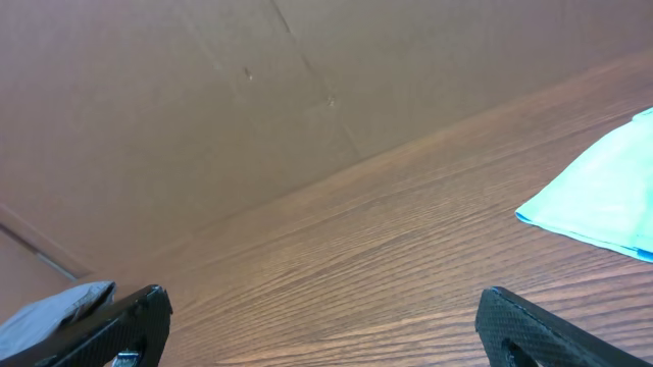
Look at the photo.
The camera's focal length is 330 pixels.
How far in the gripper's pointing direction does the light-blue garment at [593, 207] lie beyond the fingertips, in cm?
Roughly 19.0cm ahead of the tips.
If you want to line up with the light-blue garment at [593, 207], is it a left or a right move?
Easy: right.
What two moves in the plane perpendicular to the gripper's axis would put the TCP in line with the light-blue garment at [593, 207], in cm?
It's 24.2cm to the right and 7.2cm down.
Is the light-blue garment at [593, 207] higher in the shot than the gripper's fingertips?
Yes.
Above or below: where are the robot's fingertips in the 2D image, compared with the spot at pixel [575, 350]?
In the 2D image, the robot's fingertips are above the spot at pixel [575, 350].
